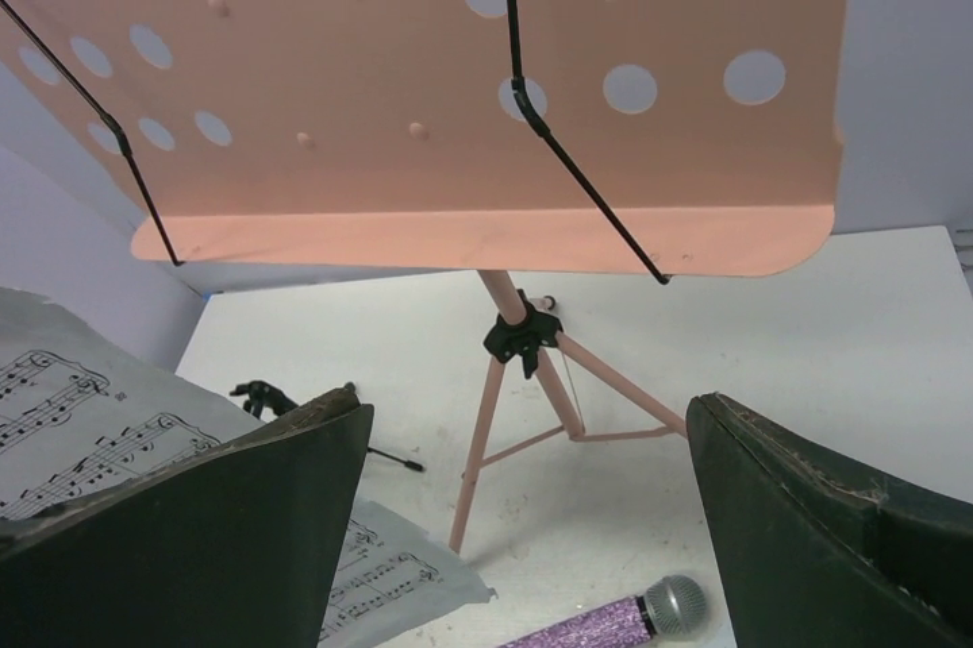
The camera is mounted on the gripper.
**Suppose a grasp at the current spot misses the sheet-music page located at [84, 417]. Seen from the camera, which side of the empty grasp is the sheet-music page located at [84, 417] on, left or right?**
Left.

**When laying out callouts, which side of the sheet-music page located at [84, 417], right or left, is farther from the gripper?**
Left.

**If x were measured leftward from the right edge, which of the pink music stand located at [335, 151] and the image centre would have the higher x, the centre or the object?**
The object.

